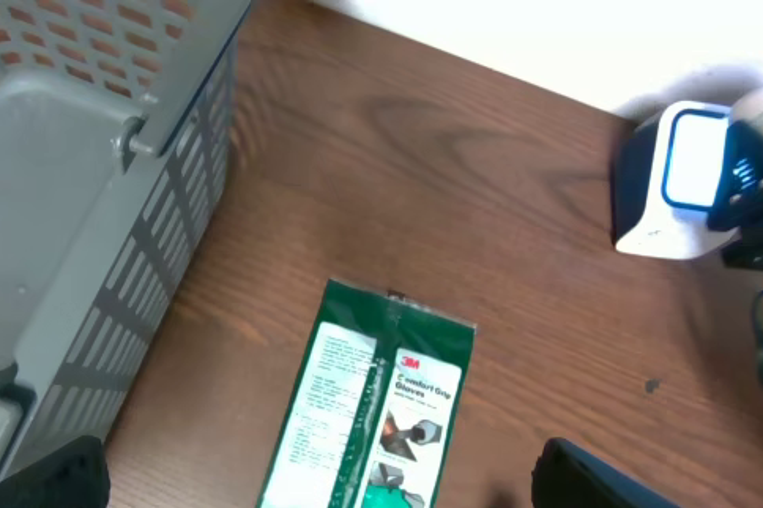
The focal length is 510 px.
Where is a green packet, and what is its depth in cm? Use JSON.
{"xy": [347, 499], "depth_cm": 40.4}
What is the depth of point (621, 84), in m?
0.496
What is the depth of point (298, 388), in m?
0.429
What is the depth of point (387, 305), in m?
0.456
